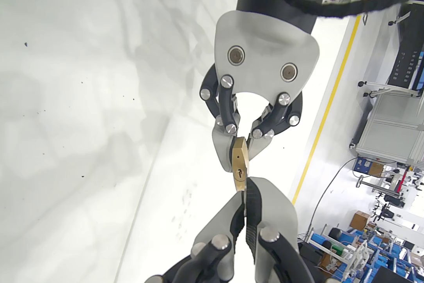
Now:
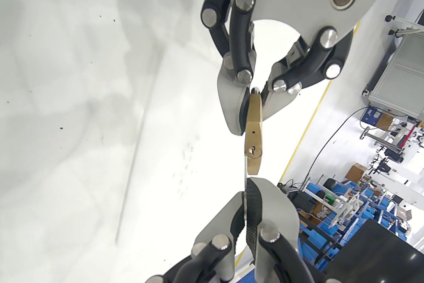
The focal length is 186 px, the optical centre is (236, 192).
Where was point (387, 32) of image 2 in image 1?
[362, 94]
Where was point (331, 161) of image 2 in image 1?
[332, 210]
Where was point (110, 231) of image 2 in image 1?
[110, 274]
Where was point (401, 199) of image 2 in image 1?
[412, 244]
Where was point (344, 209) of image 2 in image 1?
[354, 259]
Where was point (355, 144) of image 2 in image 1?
[353, 192]
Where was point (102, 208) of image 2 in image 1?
[106, 249]
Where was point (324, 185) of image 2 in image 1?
[329, 235]
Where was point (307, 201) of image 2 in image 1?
[313, 253]
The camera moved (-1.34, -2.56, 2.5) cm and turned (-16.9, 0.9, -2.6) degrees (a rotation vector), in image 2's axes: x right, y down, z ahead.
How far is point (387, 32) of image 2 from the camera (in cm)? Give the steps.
Same point in image 1: (362, 94)
Lens distortion: too large to triangulate
Estimated depth ≈ 210.0 cm
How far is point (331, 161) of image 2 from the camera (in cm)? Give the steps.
Same point in image 1: (332, 210)
Lens distortion: small
With the camera's turn undone = (332, 210) rotated by (16.9, -0.9, 2.6) degrees = (330, 159)
Shift in y = 159 − 161 = -2 px, too small to triangulate
Estimated depth ≈ 370.3 cm
